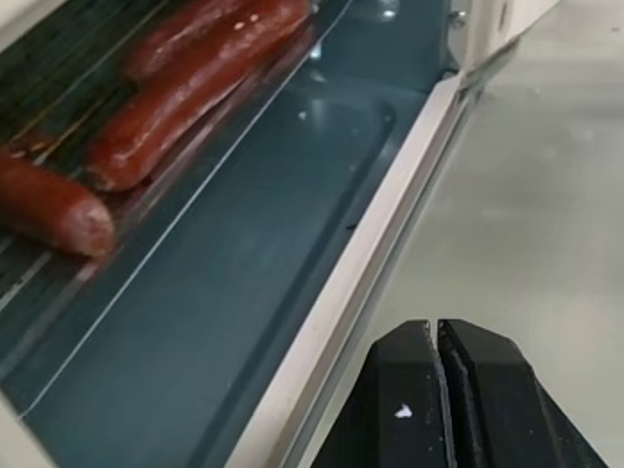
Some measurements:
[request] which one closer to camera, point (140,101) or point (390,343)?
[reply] point (390,343)
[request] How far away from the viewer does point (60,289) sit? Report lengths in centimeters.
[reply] approx. 19.3 cm
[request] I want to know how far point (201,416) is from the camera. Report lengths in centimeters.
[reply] approx. 21.7 cm
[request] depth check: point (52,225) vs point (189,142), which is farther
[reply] point (189,142)
